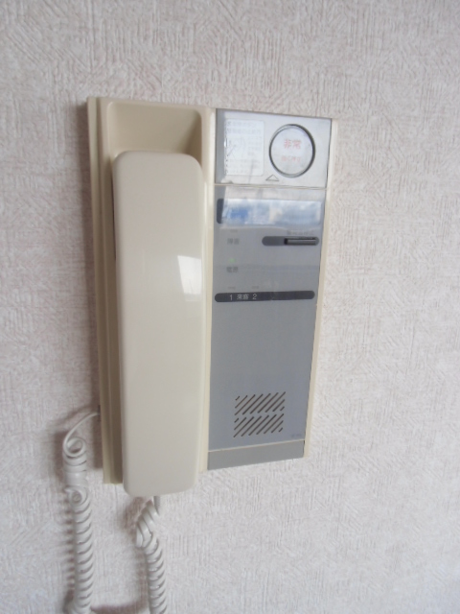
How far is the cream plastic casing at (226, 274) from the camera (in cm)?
25.0
